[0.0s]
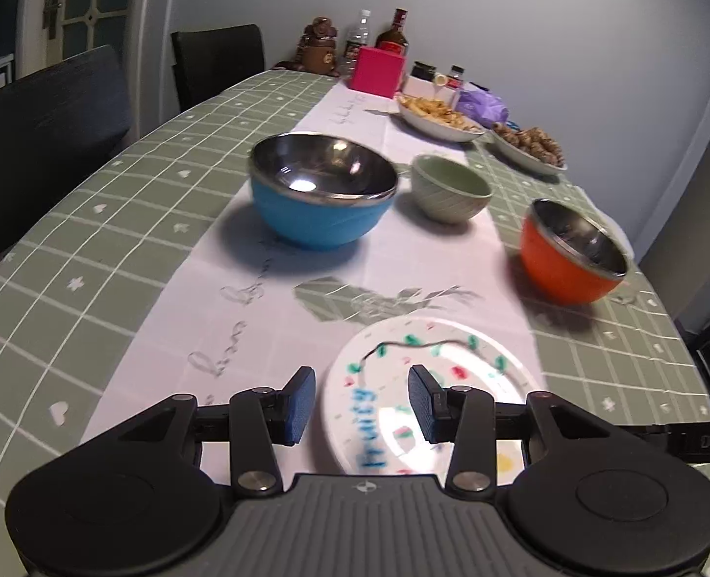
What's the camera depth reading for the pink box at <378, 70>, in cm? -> 79.8
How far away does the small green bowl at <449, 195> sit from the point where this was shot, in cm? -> 35.5
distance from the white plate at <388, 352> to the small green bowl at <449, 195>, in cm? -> 20.0
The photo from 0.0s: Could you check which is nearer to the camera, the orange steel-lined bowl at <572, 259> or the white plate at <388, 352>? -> white plate
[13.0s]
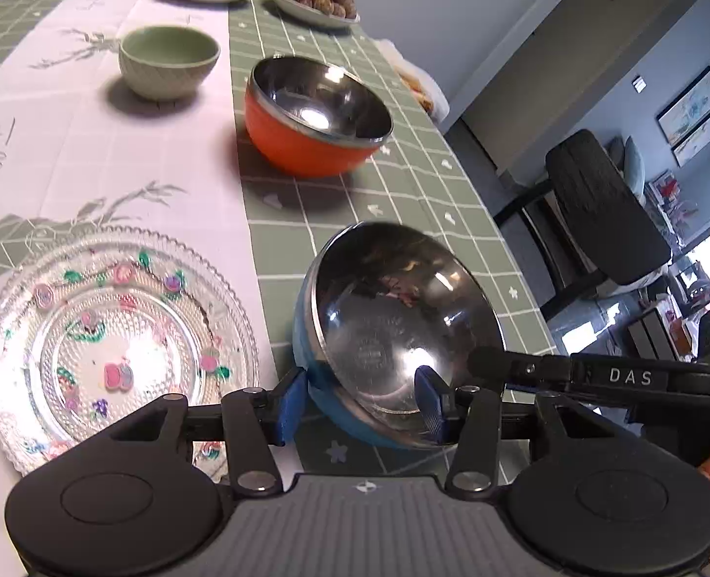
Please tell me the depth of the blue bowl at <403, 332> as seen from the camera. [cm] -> 21.5
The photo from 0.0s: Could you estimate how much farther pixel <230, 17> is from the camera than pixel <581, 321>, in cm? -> 55.5
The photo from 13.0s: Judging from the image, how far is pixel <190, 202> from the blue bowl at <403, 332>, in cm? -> 17.3
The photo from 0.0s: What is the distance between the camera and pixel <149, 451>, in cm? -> 6.2
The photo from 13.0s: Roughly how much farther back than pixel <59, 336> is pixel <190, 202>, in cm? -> 10.0
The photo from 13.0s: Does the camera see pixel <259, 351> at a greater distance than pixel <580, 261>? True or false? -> false
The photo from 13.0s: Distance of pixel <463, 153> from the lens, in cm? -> 232.7
